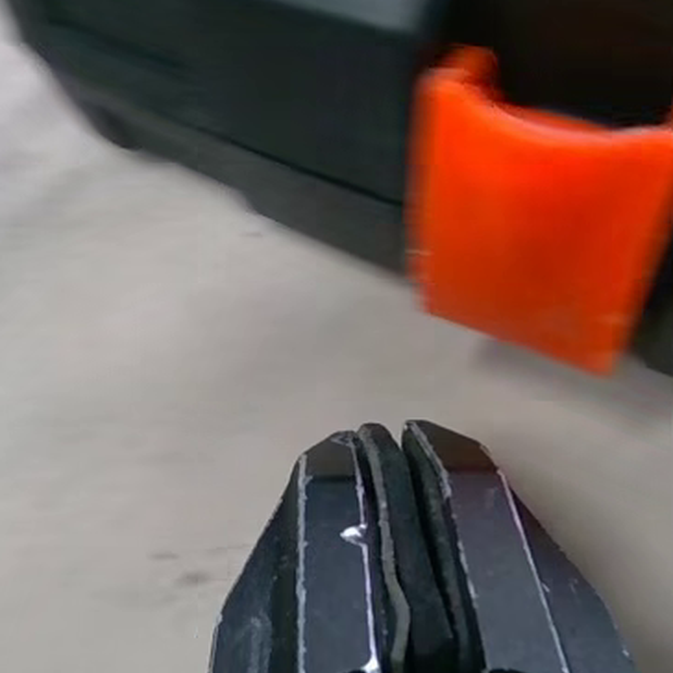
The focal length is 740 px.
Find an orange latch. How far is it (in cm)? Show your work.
Position in the image: (544, 213)
Edges: (415, 151), (666, 240)
Apparent size = √((666 − 415)² + (240 − 151)²) = 266 px
Real size ≈ 2.9 cm
Depth = focal length × real size ÷ apparent size = 740 × 2.9 ÷ 266 = 8.1 cm
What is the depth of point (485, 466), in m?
0.079
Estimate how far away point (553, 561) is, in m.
0.066
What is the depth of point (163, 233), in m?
0.143
